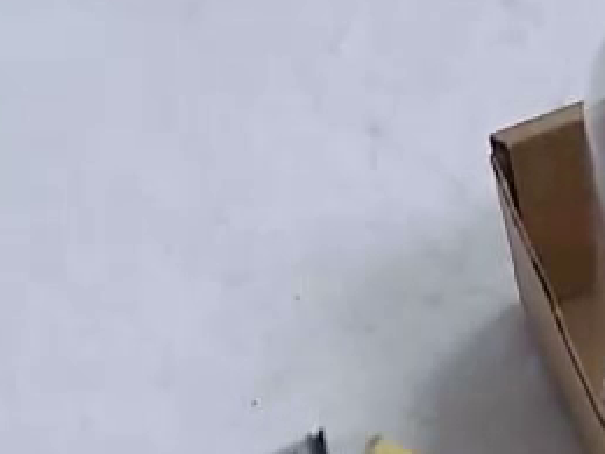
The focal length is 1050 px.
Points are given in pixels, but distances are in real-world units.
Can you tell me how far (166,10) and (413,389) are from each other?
19.1 cm

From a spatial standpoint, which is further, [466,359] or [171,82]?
[171,82]

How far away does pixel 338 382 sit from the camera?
0.273 meters

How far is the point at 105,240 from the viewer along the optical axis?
0.333 meters

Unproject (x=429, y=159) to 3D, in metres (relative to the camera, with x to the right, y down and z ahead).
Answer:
(0.038, -0.020, 0.312)

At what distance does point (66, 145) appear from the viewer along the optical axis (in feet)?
1.199

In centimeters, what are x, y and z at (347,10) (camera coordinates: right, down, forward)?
(1.6, -7.4, 36.3)

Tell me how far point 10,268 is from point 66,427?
6.6 cm

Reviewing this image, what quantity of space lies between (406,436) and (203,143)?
13.2 centimetres

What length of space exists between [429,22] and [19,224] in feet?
0.485

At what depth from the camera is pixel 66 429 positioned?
0.294 metres

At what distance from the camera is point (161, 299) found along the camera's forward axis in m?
0.312

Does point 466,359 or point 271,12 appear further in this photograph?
point 271,12

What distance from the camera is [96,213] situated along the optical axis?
0.341m

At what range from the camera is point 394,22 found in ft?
1.153

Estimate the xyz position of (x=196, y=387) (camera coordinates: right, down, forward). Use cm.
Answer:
(-2.9, 4.4, 28.7)

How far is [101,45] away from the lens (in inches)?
15.44

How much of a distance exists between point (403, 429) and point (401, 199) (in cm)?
7.6

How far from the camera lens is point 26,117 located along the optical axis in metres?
0.380

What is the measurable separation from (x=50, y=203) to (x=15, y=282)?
31 mm
